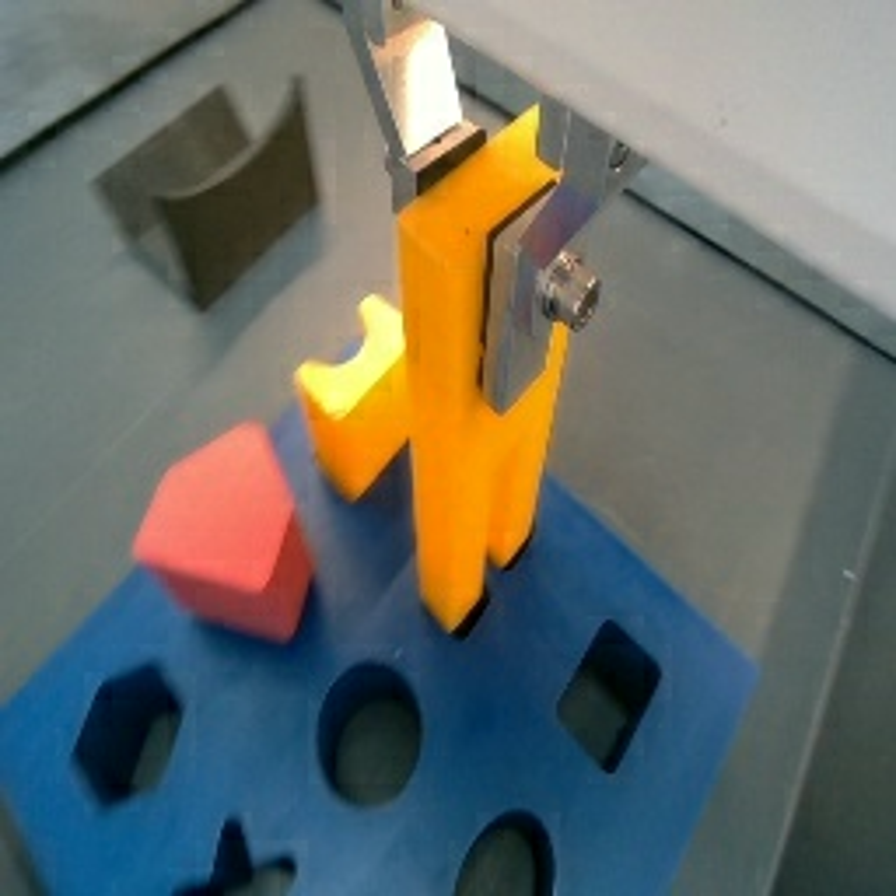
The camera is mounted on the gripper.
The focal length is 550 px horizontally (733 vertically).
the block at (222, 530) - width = 5.8 centimeters
